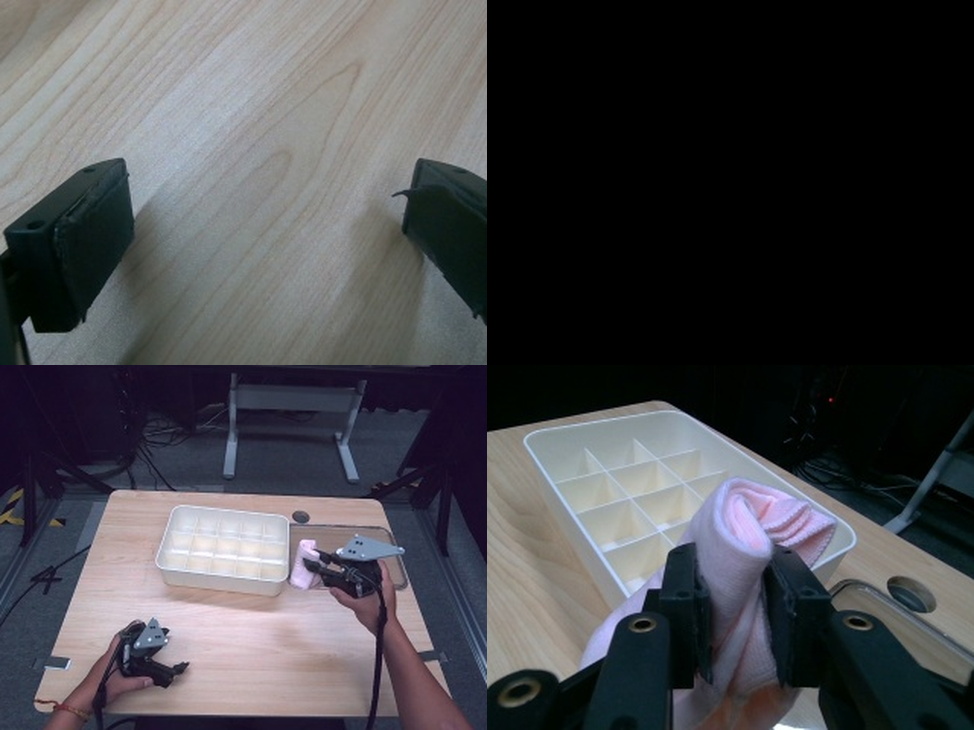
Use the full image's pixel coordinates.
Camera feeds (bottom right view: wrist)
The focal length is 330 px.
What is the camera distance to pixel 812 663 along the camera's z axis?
76mm

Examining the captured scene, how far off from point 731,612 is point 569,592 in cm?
24.3

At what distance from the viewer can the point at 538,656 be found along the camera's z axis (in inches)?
9.36

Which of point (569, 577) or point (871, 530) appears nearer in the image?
point (569, 577)

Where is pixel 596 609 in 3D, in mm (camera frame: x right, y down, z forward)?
(-117, 53, 277)

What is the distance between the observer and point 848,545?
285mm

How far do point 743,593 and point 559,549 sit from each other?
28.8 cm

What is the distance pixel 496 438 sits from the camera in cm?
45.1

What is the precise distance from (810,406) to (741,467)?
4.843 ft

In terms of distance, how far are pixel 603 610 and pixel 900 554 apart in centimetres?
33.9

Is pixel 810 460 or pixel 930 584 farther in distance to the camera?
pixel 810 460

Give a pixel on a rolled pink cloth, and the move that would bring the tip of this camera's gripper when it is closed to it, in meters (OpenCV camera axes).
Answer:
(743, 555), offset (0.005, -0.004, -0.027)

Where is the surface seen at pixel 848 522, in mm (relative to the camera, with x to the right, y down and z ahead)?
(150, -32, 440)

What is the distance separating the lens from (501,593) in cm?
26.9

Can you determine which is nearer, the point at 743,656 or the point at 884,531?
the point at 743,656

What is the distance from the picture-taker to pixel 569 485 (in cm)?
32.5

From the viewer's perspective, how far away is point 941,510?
1.776m

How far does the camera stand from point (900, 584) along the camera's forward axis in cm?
38.0
